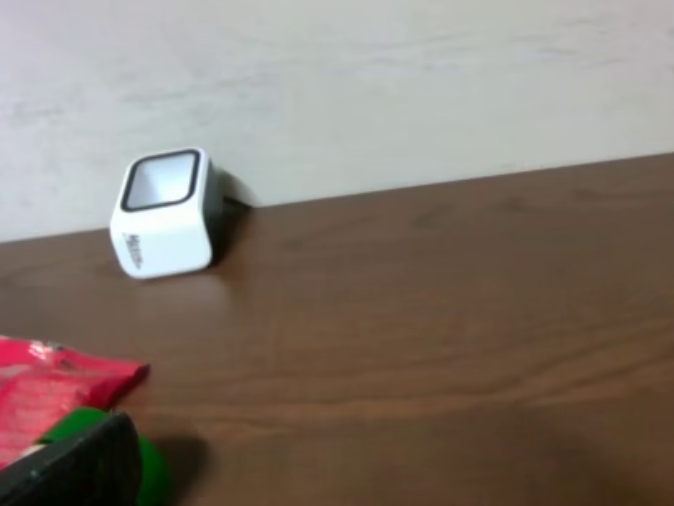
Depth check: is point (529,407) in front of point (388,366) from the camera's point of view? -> Yes.
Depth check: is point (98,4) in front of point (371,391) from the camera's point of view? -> No.
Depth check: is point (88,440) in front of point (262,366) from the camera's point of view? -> Yes.
